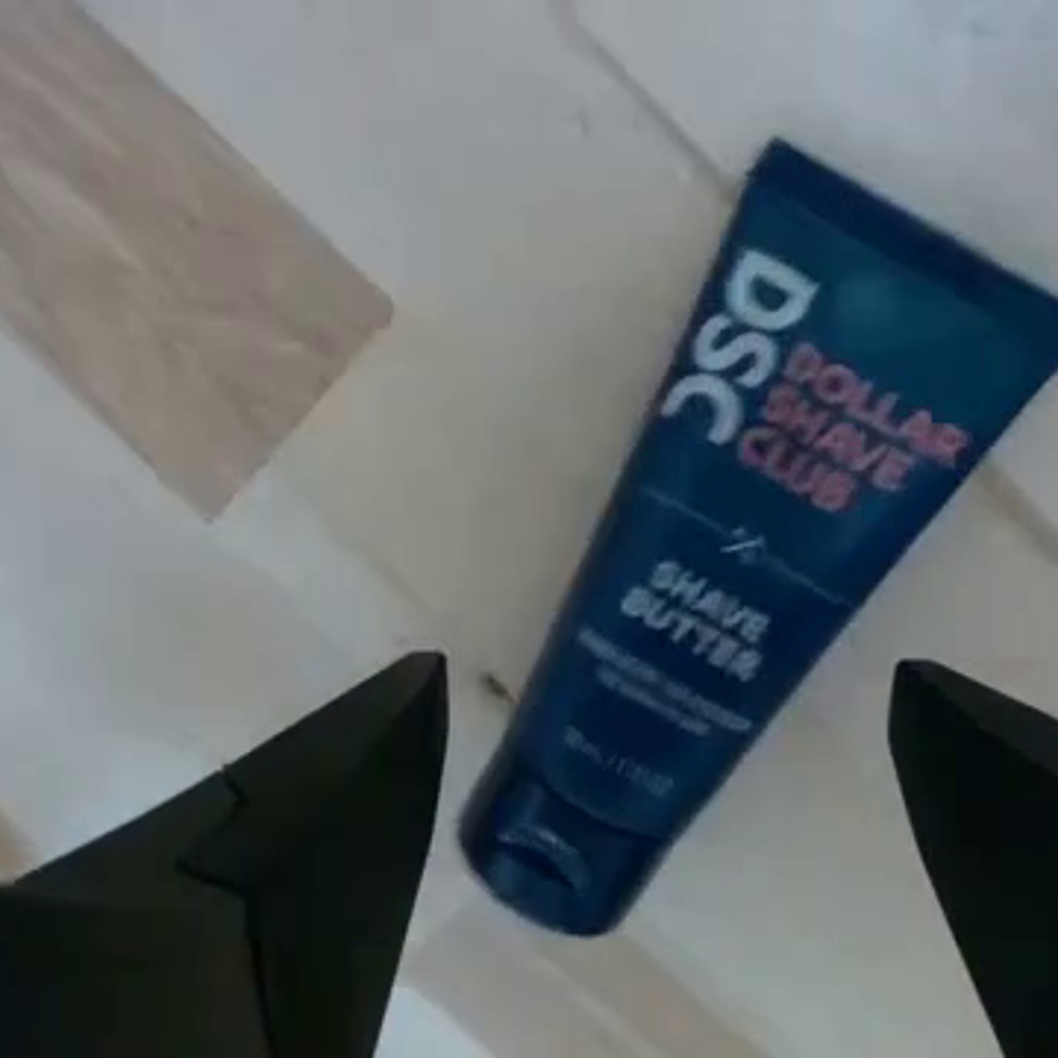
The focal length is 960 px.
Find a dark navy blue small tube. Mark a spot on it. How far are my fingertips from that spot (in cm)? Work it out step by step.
Where the fingertips would meet: at (672, 697), depth ≈ 10.9 cm
Dark navy blue small tube: at (868, 351), depth ≈ 11.9 cm
Forward = object depth - fingertip depth = 11.9 - 10.9 = 1.0 cm
Right of the fingertips ≈ 2.5 cm
Down from the fingertips ≈ -4.1 cm
Straight-line distance = √(forward² + right² + down²) = √(1.0² + 2.5² + (-4.1)²) = 4.9 cm
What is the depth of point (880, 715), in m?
0.144
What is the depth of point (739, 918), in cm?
15.9
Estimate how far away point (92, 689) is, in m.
0.162
